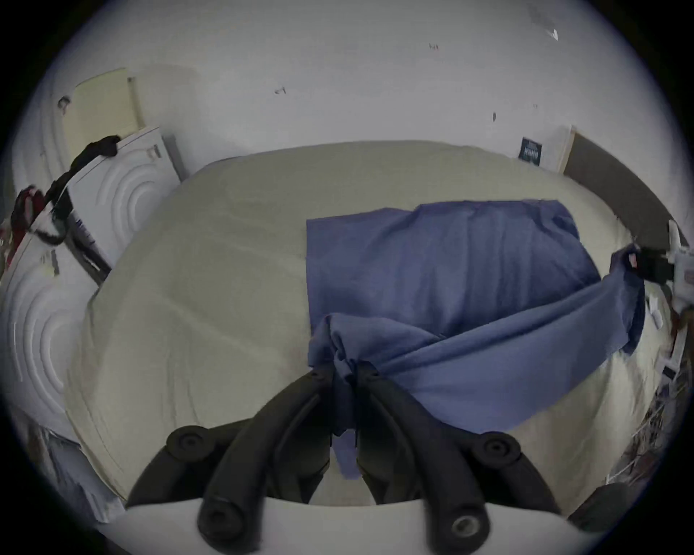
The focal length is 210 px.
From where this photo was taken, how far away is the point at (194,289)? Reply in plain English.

In camera coordinates, the point at (194,289) has a depth of 25.7 centimetres.

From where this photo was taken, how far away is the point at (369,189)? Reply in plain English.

In camera coordinates, the point at (369,189) has a depth of 40.3 centimetres.

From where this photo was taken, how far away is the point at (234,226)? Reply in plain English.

In camera coordinates, the point at (234,226) has a depth of 34.8 centimetres.

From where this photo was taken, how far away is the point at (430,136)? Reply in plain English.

In camera coordinates, the point at (430,136) has a depth of 75.1 centimetres.

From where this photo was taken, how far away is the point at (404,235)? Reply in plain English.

In camera coordinates, the point at (404,235) has a depth of 27.6 centimetres.

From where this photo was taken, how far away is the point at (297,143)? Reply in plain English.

In camera coordinates, the point at (297,143) has a depth of 79.7 centimetres.

